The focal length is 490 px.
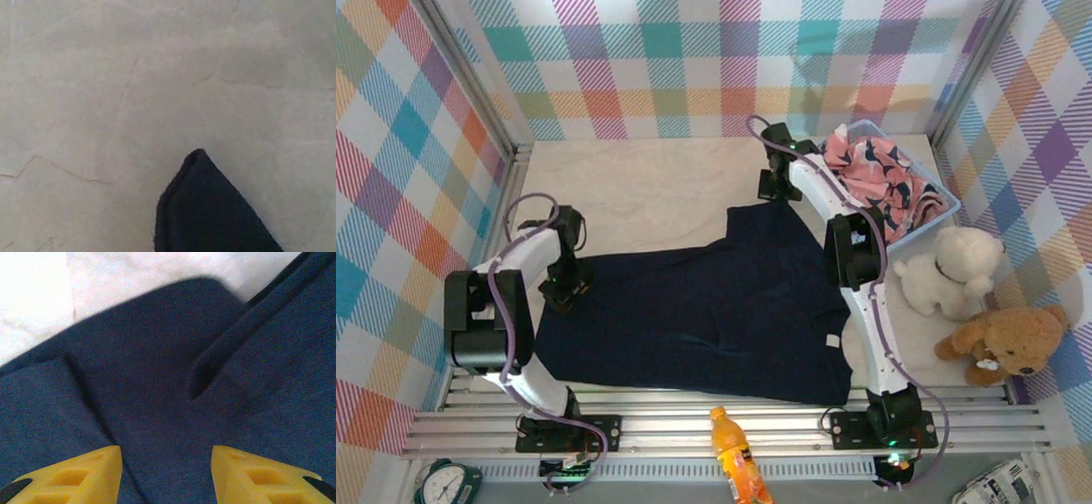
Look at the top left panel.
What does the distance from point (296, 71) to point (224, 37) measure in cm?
1.6

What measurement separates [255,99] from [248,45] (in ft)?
0.04

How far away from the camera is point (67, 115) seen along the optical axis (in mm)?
106

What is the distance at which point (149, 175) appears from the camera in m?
0.10

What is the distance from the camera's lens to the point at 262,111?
0.10 meters

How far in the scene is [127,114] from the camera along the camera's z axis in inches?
4.11

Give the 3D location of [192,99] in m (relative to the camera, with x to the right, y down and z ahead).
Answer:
(0.005, -0.006, 0.103)

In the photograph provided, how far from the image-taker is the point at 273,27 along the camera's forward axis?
101 mm

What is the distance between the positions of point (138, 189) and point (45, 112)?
0.03 meters

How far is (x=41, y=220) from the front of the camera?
108mm

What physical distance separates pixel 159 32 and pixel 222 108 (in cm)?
2.1

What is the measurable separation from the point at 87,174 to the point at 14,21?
0.120 feet

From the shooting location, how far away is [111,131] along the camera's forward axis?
0.344ft

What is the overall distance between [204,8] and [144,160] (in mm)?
34

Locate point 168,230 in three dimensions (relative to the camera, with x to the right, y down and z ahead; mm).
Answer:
(0, 22, 102)

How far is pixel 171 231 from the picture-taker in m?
0.10

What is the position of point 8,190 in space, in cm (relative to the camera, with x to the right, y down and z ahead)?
(-3.6, 1.5, 10.8)

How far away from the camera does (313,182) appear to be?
0.334ft
